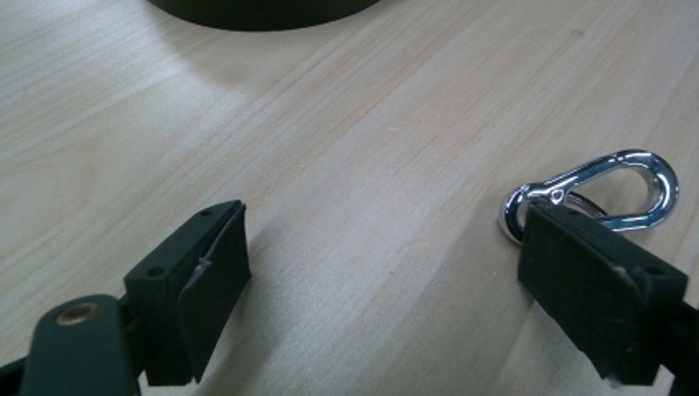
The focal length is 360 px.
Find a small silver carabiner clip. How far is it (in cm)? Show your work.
Position in the image: (637, 160)
Edge pixels: (504, 203), (678, 185)
Size in the image = sqrt((678 - 504)**2 + (203 - 185)**2) = 175 px
Physical size ~ 5.2 cm
Distance from the camera = focal length * physical size / size in the image = 360 * 5.2 / 175 = 10.7 cm
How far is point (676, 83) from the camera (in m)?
0.14
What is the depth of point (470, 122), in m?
0.13
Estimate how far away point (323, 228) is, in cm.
11.2
